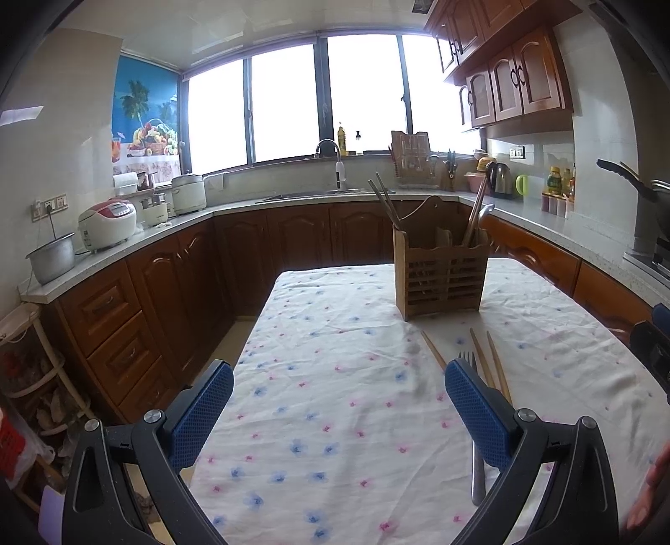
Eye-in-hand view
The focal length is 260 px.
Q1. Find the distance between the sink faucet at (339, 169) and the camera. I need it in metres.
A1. 1.614 m

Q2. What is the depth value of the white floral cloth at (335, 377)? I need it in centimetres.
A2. 31.3 cm

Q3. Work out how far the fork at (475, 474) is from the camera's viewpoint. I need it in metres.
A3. 0.159 m

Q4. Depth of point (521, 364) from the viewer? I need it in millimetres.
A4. 263 mm

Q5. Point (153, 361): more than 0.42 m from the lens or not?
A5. yes

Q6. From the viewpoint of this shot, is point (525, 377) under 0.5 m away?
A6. yes

